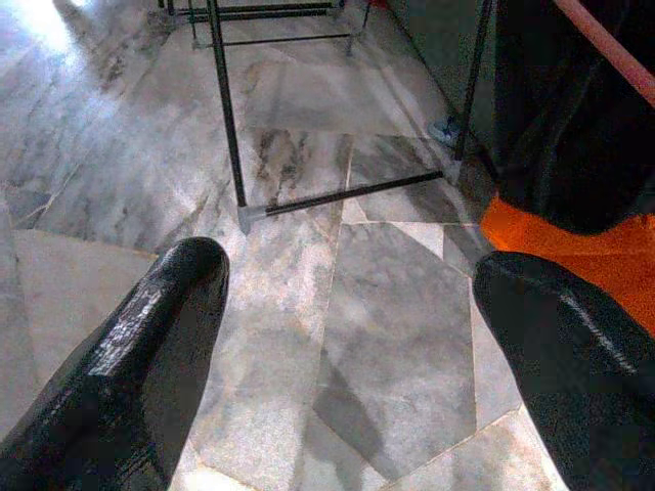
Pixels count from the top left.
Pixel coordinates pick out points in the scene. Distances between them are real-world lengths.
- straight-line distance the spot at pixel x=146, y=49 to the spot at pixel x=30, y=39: 11 inches
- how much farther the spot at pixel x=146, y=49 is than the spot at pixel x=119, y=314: 43 inches
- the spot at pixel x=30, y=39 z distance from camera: 43 inches
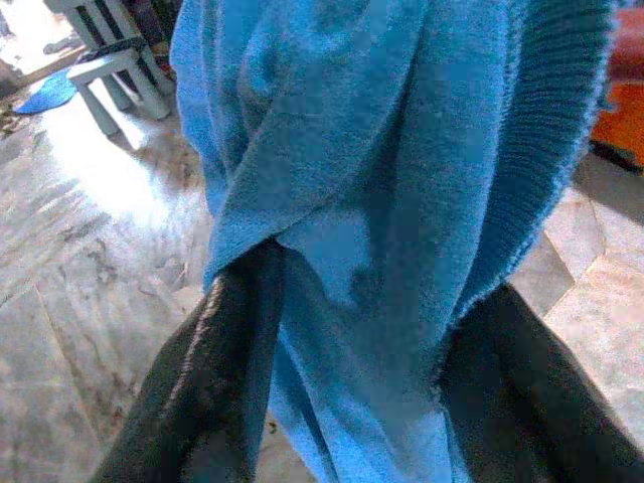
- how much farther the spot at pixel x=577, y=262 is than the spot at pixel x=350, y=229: 31 inches
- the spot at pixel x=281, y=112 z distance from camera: 3 inches
